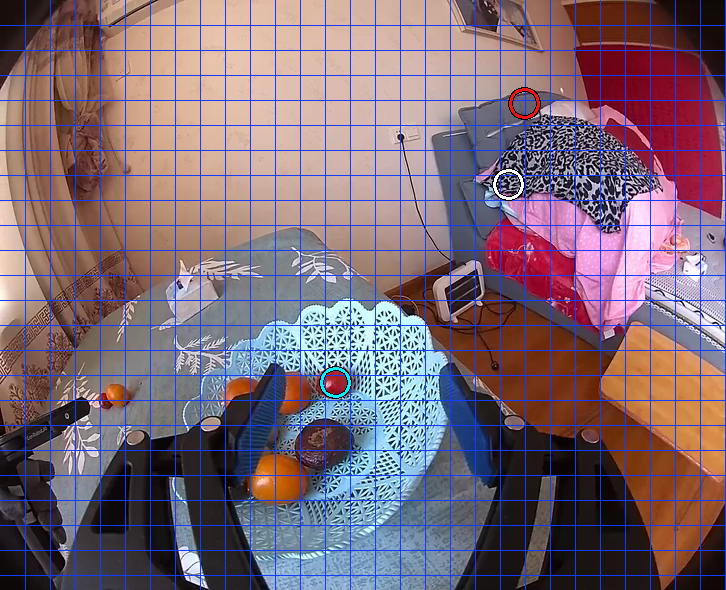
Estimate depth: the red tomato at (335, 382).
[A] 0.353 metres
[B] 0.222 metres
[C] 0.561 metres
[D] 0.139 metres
B
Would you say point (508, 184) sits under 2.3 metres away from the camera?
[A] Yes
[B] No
A
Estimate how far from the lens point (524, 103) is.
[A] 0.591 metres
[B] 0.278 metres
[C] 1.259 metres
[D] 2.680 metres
C
